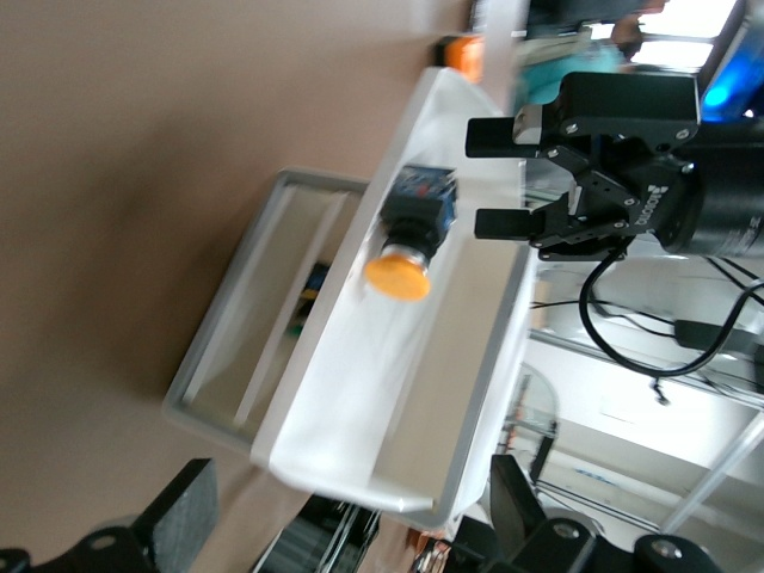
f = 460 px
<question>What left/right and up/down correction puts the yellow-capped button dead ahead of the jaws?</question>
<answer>0.6 inches to the right / 2.5 inches up</answer>
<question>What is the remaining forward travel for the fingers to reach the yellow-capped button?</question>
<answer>approximately 3.9 inches</answer>
